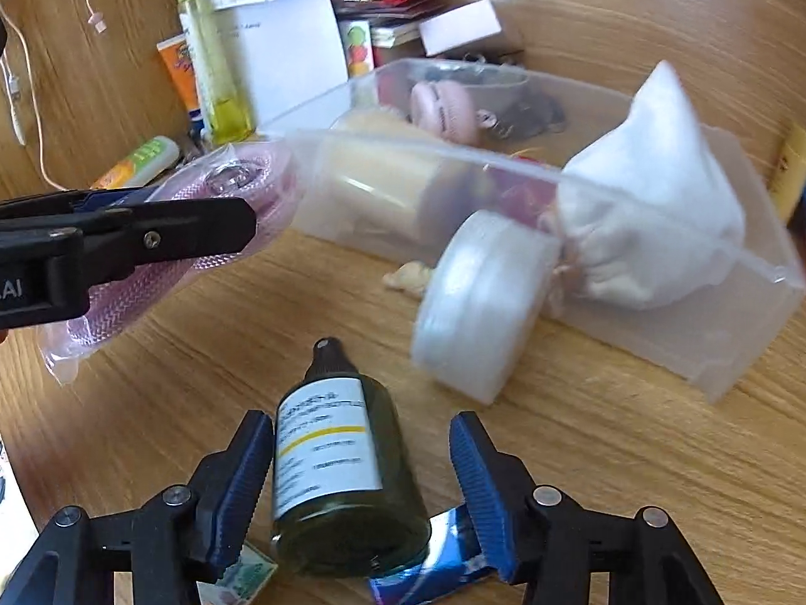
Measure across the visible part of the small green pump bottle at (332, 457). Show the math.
Physical span ~ 3.7 cm
Edges: (275, 458), (407, 456)
Span in the image = sqrt((407 - 275)**2 + (458 - 456)**2) = 132 px
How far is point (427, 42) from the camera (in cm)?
26.0
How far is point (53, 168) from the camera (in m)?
0.28
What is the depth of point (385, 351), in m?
0.17
